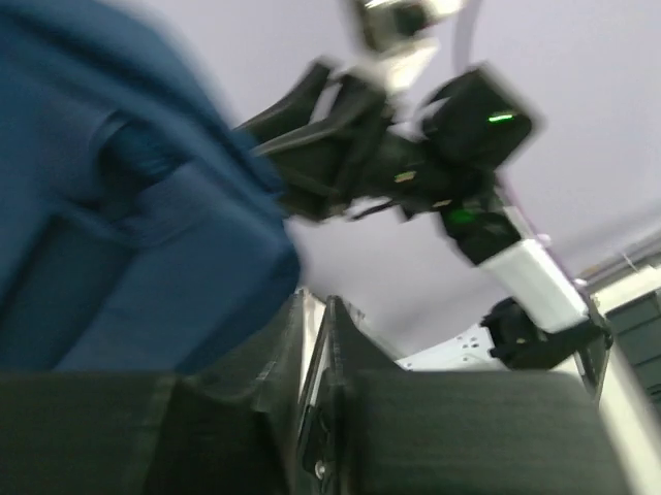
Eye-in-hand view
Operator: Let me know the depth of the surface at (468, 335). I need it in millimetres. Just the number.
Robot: 572
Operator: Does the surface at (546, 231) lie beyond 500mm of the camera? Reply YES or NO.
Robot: YES
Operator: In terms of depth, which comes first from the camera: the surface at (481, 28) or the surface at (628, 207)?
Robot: surface at (481, 28)
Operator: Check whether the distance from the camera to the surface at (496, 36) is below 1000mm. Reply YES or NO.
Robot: YES
